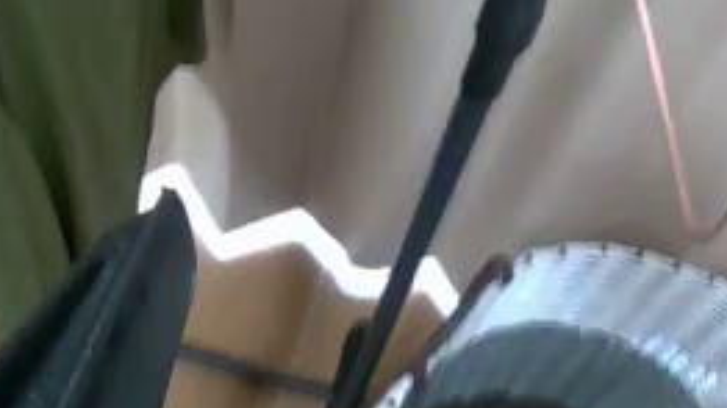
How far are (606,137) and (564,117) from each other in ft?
0.166

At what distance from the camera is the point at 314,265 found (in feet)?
4.055

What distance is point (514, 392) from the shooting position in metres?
0.994

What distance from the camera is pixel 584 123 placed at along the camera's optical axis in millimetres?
897

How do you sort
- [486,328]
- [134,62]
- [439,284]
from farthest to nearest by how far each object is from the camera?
[439,284], [486,328], [134,62]

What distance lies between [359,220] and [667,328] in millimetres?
426

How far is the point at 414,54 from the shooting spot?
870 millimetres

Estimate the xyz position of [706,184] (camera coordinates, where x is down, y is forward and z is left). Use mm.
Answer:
(-21, 948, -370)

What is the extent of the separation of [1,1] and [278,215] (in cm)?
71.2

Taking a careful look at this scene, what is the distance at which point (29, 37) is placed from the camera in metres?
0.509

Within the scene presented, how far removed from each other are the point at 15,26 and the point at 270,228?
2.410 ft

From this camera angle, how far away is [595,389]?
97.5cm

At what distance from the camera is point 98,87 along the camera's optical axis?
57.5cm

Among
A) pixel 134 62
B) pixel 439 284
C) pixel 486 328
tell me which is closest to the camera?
pixel 134 62

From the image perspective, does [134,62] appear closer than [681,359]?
Yes

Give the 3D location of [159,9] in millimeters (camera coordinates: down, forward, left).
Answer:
(-131, 648, 136)

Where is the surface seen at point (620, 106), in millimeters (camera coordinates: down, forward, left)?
(-93, 865, -249)

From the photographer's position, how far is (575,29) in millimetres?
790

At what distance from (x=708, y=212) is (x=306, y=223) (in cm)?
50.3

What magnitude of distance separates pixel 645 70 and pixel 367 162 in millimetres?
346

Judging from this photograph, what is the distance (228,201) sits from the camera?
115.5 centimetres

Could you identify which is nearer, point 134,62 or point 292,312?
point 134,62
